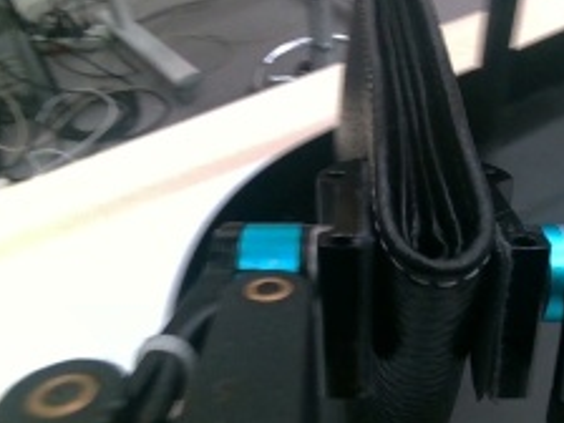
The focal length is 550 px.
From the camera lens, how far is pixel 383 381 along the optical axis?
93 millimetres

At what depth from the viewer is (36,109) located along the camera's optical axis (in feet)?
4.62

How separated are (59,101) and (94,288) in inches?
54.09

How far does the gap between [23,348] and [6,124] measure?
130.5cm

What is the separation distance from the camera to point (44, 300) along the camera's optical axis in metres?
0.20

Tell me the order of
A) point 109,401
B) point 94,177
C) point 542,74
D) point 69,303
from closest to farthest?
point 109,401
point 69,303
point 542,74
point 94,177

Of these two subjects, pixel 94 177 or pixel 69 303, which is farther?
pixel 94 177

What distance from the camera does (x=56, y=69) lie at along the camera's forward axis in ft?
5.24

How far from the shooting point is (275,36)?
1.58 metres

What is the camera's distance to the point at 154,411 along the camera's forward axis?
0.06m

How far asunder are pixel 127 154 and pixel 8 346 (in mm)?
104

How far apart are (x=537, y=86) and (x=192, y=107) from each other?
1.22m

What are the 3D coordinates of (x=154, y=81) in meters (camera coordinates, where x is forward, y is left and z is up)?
(1.495, 0.325, 0.342)

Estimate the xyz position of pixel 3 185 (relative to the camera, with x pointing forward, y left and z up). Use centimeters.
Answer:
(126.7, 58.7, 5.8)

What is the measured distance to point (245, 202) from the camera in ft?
0.60

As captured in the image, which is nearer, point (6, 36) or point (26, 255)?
point (26, 255)

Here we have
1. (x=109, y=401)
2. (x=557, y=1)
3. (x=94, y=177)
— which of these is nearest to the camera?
(x=109, y=401)

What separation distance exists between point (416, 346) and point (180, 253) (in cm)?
13.7

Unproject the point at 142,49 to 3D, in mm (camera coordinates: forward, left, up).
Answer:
(1505, 360, 430)

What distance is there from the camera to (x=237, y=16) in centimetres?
169.8

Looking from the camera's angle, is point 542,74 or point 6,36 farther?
point 6,36

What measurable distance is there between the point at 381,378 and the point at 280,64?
4.592ft

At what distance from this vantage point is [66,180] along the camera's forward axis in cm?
25.2
